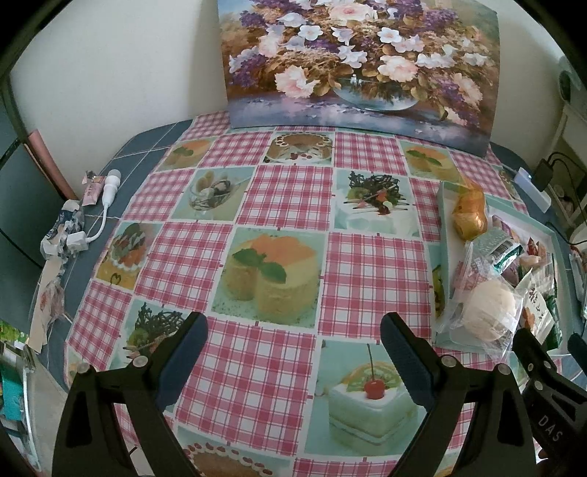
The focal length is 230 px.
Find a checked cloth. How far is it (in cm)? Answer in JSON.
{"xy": [284, 196], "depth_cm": 31.0}
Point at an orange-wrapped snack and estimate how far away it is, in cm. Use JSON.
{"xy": [469, 217], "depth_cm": 20.8}
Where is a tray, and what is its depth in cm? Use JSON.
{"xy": [453, 246], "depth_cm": 23.5}
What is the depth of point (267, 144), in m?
0.386
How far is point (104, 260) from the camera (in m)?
0.285
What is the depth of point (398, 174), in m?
0.315
